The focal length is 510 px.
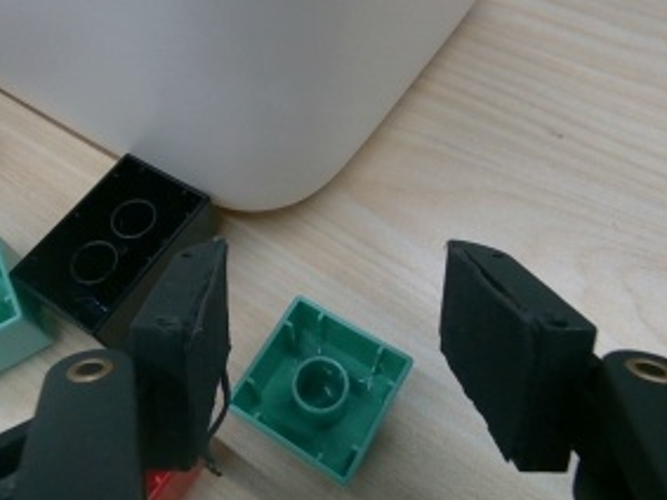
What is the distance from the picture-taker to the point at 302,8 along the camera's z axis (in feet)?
0.307

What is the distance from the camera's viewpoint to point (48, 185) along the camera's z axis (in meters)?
0.170

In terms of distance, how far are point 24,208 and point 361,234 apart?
11.4 centimetres

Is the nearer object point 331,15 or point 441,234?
point 331,15

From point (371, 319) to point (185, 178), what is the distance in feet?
0.218

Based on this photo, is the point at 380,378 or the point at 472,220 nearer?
the point at 380,378

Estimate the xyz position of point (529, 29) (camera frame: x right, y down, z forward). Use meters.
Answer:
(0.078, -0.088, 0.209)

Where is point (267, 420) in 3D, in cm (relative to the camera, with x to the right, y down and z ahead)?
(-1.6, 4.1, 12.2)

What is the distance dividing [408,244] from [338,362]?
48 millimetres

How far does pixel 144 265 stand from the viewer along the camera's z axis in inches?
5.26

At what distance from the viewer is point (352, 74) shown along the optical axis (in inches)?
4.82

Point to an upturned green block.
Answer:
[321, 390]

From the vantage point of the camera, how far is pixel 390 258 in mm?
158

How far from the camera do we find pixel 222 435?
13.2cm

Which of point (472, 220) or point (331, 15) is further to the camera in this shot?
point (472, 220)

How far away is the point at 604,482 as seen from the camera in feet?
0.220

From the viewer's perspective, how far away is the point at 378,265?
6.16 inches

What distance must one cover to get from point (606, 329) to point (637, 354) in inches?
3.29
